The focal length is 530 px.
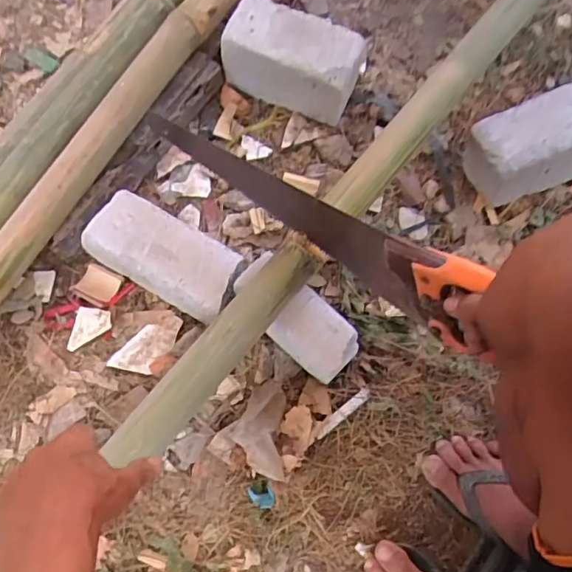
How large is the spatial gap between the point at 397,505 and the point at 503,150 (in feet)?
1.67

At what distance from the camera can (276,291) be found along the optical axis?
633 millimetres

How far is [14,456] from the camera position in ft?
2.26

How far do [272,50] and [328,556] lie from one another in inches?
28.19

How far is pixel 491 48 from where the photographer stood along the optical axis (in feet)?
2.53

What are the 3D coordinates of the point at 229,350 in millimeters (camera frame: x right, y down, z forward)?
(-66, 77, 617)

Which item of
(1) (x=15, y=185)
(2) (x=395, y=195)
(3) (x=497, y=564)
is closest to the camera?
(3) (x=497, y=564)

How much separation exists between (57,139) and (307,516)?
615 millimetres

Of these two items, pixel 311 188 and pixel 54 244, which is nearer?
pixel 54 244

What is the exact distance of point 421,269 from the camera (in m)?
0.53

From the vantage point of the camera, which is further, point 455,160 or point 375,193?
point 455,160

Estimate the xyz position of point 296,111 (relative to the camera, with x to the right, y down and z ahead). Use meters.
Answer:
(0.016, -0.280, 0.889)

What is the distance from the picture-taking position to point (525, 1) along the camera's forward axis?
0.76 m

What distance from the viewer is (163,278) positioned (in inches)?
28.37

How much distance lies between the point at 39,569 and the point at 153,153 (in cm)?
63.8

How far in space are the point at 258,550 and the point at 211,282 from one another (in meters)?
0.36

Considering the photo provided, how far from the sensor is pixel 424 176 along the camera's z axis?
34.22 inches

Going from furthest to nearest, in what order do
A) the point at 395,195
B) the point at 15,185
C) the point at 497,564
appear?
the point at 395,195
the point at 15,185
the point at 497,564

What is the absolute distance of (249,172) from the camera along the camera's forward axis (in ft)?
2.07

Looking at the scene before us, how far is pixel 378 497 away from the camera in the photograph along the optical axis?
681 millimetres

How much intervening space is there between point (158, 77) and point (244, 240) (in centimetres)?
26.9

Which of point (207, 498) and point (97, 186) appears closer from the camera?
point (207, 498)

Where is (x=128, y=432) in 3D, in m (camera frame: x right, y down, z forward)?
(-0.180, 0.167, 0.589)
